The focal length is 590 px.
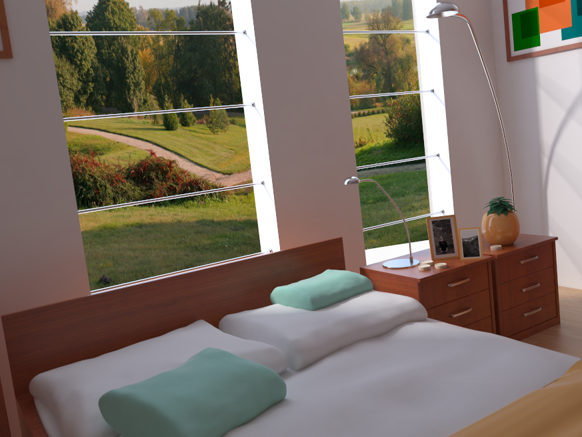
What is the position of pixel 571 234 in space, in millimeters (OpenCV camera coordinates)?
(1585, 90, 3357)

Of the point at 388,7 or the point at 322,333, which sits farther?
the point at 388,7

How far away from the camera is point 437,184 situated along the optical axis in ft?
11.5

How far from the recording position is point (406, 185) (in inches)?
210

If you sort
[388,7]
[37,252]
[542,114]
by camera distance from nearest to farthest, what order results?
[37,252] < [542,114] < [388,7]

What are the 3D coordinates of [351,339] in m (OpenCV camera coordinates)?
(0.20, 0.41, 2.02)

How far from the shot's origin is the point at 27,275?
2.23 m

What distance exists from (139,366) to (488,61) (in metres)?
2.76

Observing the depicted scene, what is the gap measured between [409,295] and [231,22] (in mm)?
3196

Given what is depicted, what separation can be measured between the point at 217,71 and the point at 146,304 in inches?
117

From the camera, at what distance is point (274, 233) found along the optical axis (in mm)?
2844

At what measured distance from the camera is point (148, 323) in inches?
87.9

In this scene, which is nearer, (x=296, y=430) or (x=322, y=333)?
(x=296, y=430)

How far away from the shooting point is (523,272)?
8.91 ft

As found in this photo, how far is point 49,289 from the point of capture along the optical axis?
7.46 ft

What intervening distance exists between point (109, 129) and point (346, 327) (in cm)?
303

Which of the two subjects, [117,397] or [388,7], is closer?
[117,397]

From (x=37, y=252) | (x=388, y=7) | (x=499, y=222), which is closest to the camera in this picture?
(x=37, y=252)

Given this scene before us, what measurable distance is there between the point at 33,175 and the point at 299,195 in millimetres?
1200

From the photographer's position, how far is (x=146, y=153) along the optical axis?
15.0ft

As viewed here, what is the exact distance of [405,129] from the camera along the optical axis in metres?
5.28

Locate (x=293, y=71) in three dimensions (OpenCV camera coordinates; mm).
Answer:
(13, -704, 2811)

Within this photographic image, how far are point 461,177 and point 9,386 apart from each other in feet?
8.39
